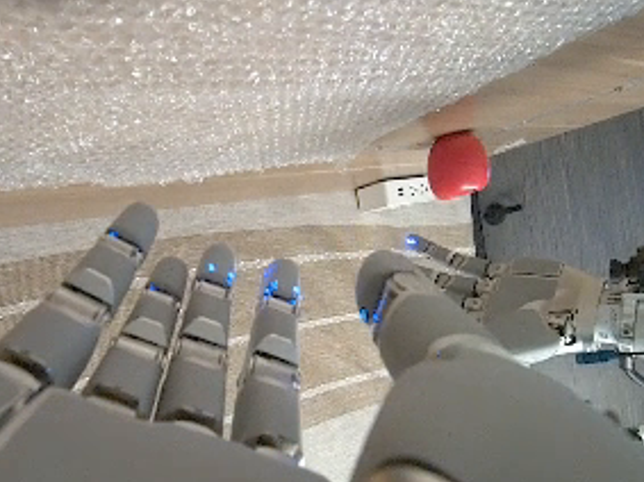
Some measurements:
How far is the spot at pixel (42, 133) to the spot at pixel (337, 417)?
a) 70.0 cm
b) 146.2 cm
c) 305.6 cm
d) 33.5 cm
a
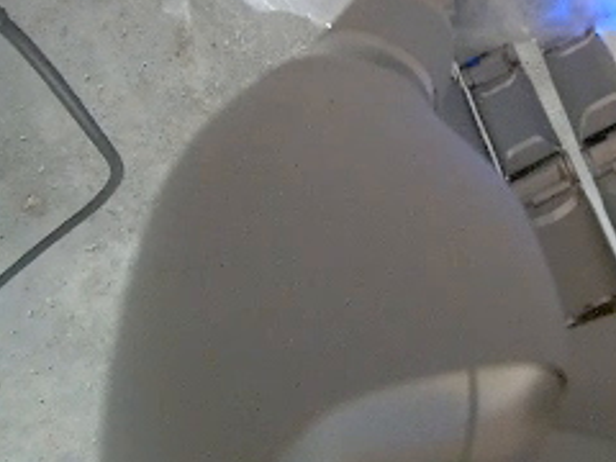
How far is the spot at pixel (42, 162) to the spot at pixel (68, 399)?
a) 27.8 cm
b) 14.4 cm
a
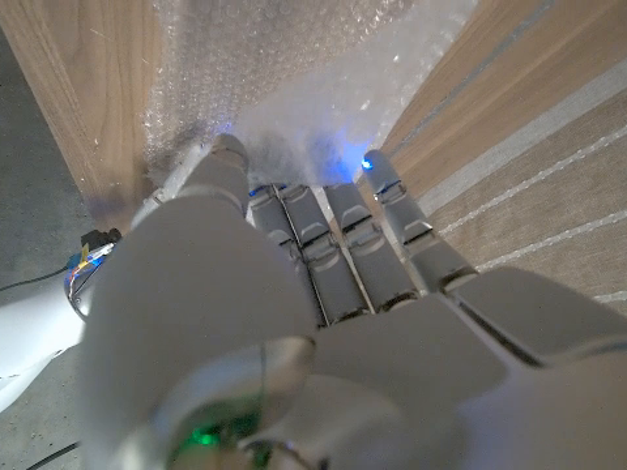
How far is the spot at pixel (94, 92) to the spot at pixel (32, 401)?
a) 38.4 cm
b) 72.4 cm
b
